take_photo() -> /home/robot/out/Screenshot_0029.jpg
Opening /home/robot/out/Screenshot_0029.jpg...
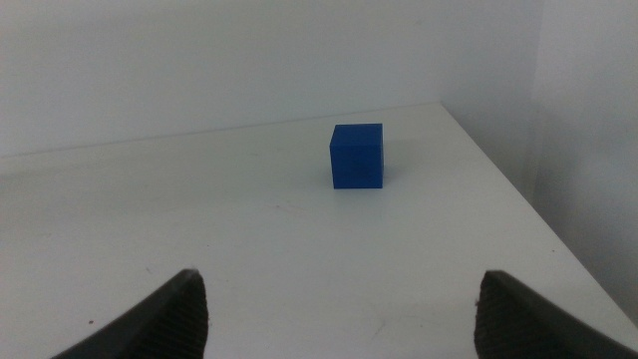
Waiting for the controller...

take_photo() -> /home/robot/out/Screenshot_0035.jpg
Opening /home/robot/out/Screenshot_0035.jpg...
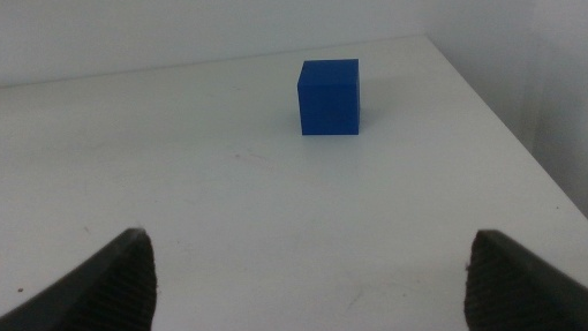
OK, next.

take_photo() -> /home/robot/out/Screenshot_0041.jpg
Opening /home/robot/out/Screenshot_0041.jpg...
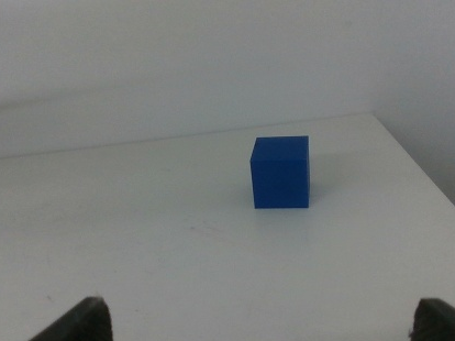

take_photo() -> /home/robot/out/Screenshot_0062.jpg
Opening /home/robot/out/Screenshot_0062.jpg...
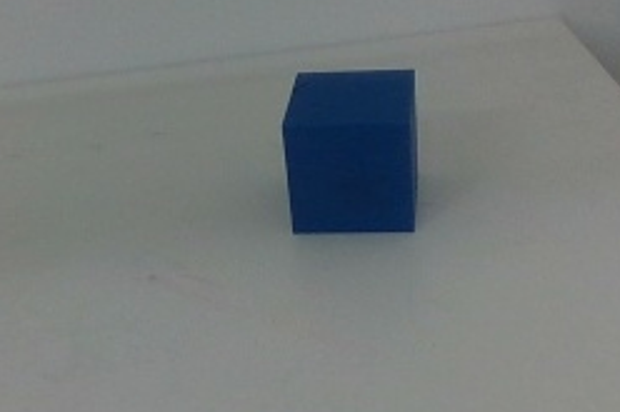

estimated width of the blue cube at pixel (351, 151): 5.0 centimeters
